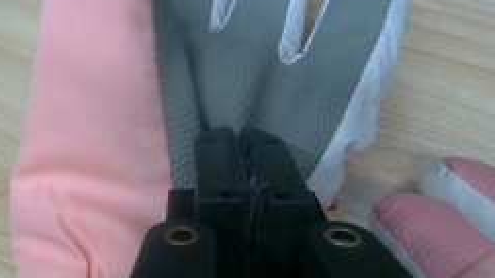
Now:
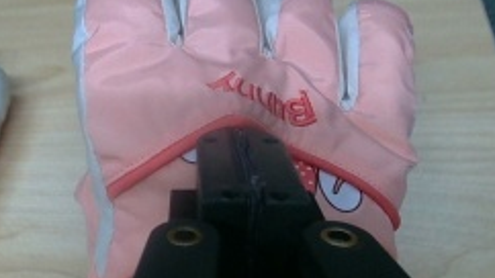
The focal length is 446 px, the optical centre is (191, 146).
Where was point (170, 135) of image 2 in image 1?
out of view
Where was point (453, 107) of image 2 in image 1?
out of view
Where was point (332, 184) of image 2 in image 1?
out of view
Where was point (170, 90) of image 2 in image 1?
out of view
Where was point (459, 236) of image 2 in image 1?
out of view
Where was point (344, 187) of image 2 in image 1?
out of view
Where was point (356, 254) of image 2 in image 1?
on the gripper
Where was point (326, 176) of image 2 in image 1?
out of view
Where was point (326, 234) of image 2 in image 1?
on the gripper
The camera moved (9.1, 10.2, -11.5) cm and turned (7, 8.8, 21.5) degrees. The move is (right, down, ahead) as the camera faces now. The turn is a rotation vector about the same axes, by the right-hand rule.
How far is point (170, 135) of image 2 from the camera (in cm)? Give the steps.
Match in image 1: out of view, so can't triangulate
Depth ≈ 12.2 cm
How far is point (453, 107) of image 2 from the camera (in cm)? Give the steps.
Match in image 1: out of view, so can't triangulate
Depth ≈ 20.6 cm
